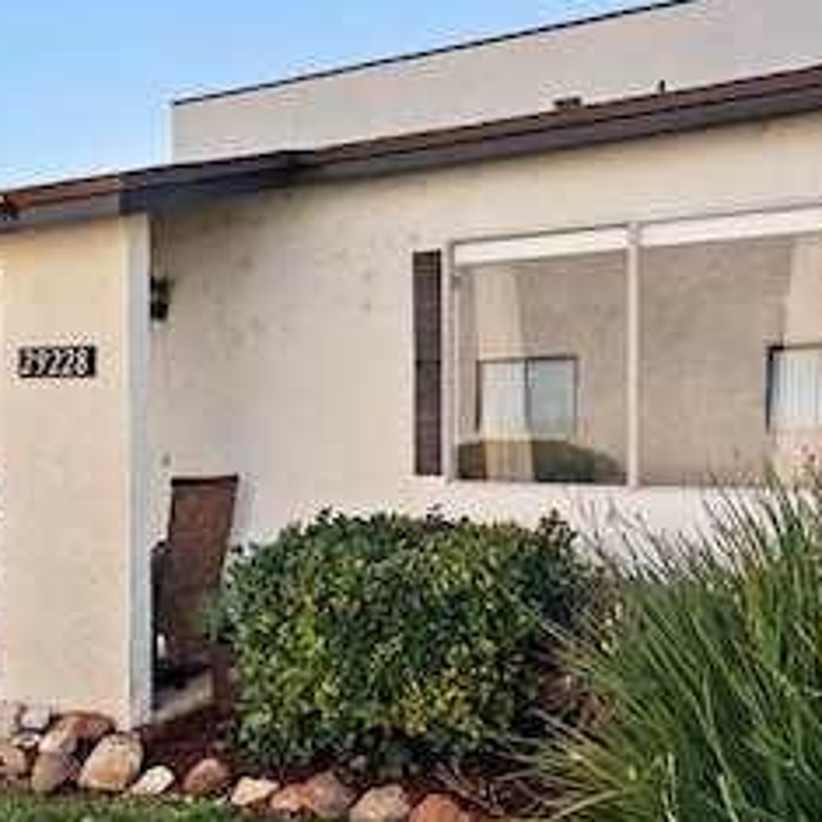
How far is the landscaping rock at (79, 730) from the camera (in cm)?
598.8
